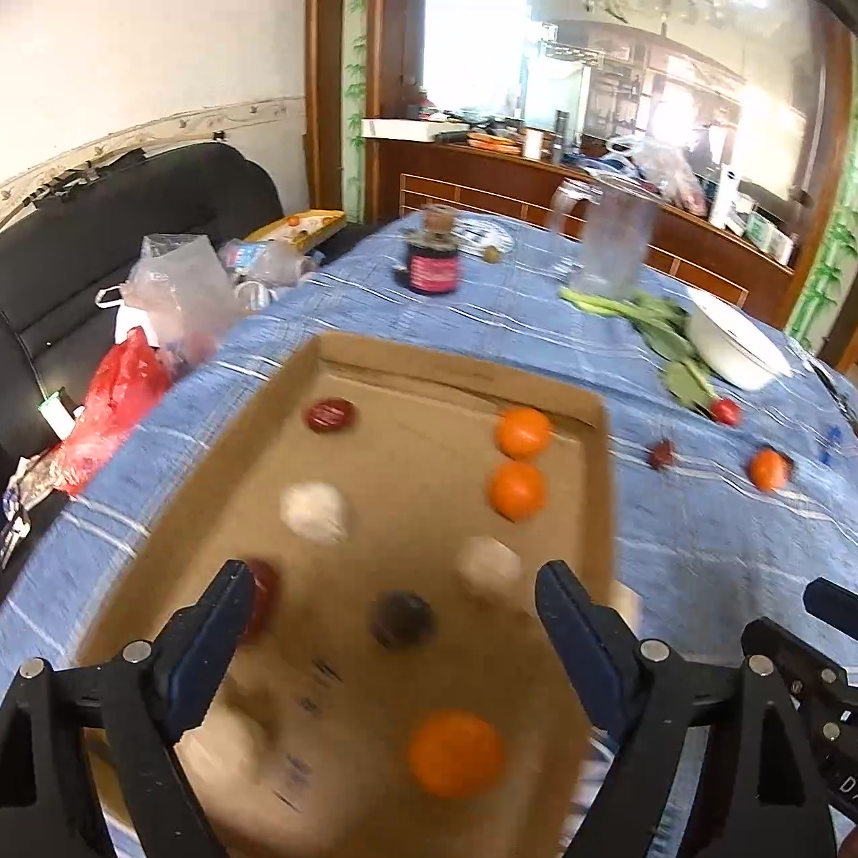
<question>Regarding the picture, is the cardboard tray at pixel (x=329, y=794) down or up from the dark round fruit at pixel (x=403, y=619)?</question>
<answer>down</answer>
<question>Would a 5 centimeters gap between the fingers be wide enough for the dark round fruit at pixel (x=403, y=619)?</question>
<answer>yes</answer>
